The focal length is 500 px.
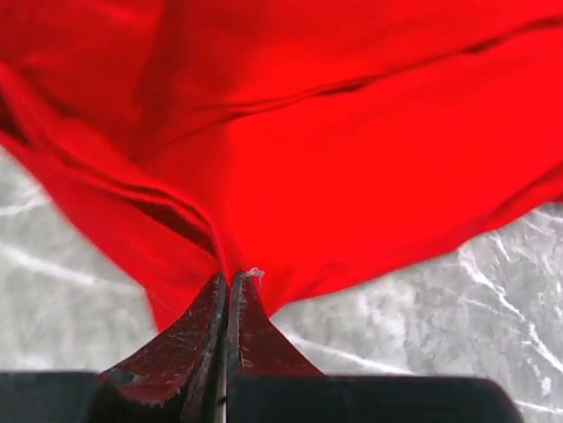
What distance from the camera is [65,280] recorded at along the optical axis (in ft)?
0.83

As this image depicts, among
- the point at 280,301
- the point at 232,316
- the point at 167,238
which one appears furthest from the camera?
the point at 280,301

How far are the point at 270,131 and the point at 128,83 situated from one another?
0.234 ft

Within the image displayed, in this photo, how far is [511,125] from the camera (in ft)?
0.81

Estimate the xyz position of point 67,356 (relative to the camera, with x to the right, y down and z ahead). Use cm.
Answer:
(-11.3, 7.7, 25.3)

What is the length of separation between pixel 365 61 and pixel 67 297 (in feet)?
0.64

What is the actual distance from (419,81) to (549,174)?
7.6cm

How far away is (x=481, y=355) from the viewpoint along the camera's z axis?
0.26 meters

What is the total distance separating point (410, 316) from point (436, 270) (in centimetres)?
2.7

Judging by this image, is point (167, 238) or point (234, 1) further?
point (234, 1)

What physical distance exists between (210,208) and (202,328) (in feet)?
0.48

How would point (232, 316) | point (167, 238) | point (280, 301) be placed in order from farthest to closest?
point (280, 301), point (167, 238), point (232, 316)

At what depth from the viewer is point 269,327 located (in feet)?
0.33

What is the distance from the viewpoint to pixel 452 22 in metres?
0.25

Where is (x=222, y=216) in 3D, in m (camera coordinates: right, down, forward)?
(-0.029, 0.003, 0.242)

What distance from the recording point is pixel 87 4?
0.617ft

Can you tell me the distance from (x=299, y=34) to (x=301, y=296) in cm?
13.0

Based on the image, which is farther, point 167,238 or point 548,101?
point 548,101

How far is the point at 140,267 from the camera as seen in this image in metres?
0.22

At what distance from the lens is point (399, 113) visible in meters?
0.25

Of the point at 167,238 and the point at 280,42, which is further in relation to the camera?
the point at 280,42

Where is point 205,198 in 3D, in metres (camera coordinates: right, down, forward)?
(-0.038, -0.006, 0.243)

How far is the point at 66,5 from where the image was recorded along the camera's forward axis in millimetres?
185
